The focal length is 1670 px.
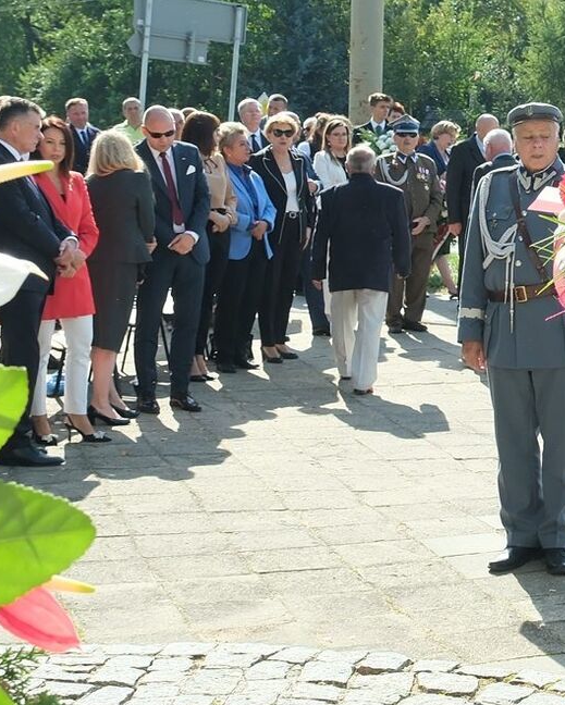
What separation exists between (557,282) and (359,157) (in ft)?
32.1

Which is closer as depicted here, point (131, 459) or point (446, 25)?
point (131, 459)

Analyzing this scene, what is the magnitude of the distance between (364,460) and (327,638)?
4.03 metres

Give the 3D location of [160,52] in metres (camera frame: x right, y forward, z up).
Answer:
(-1.23, 16.65, 3.02)

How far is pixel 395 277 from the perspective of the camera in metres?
16.2

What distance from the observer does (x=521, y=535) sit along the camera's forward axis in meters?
7.24

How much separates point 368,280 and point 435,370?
1.90 m

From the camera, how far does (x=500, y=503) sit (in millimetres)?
7615

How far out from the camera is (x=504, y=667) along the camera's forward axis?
18.7 ft

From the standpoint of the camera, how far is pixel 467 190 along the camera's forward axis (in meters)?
17.0

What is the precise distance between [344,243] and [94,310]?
8.35ft

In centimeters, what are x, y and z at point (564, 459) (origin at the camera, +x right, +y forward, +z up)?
(122, 721, -46)

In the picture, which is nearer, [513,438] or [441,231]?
[513,438]

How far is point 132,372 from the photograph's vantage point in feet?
45.4

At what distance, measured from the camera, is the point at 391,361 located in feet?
48.3

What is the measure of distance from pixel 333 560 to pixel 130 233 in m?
4.12

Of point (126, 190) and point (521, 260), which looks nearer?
point (521, 260)

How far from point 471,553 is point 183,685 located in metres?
2.47

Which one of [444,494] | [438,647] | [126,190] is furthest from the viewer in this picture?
[126,190]

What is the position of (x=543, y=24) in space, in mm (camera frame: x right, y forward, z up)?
(9731, 61457, 12220)

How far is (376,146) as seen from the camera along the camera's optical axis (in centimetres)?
1699

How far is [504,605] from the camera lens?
21.6 ft

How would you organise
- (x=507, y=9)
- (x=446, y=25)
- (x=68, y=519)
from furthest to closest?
(x=507, y=9) → (x=446, y=25) → (x=68, y=519)
